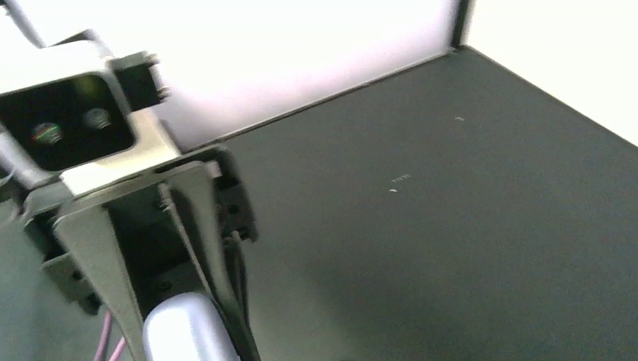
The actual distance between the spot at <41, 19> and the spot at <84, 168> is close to 51 centimeters.
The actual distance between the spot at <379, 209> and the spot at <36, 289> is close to 54 centimeters.
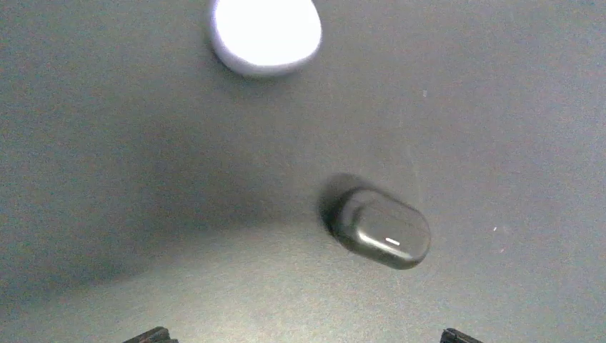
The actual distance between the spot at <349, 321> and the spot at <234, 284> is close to 7 centimeters.
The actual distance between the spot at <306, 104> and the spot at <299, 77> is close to 2 centimeters.
